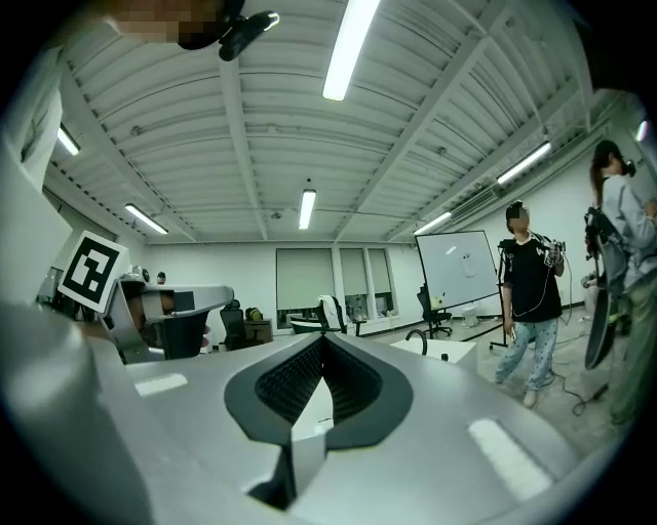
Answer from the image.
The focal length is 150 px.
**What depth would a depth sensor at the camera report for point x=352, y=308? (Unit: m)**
4.07 m.

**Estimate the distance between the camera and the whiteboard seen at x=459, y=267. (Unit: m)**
1.51 m.

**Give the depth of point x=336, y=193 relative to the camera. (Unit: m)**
2.57 m.

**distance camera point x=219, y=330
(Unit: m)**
2.86 m.

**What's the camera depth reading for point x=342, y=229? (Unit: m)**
3.59 m.

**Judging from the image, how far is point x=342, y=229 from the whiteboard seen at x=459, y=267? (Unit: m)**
2.53 m.

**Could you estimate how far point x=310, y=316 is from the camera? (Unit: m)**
3.75 m.

